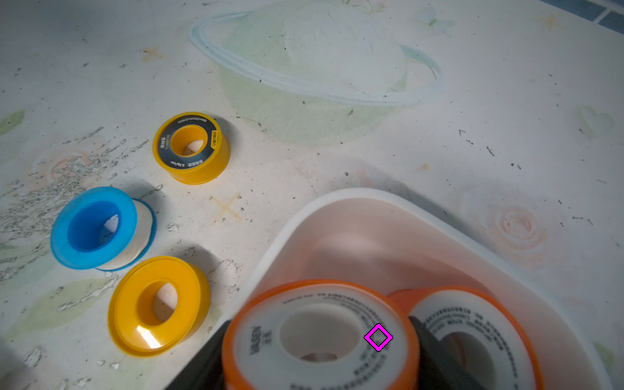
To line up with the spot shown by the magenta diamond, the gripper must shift right.
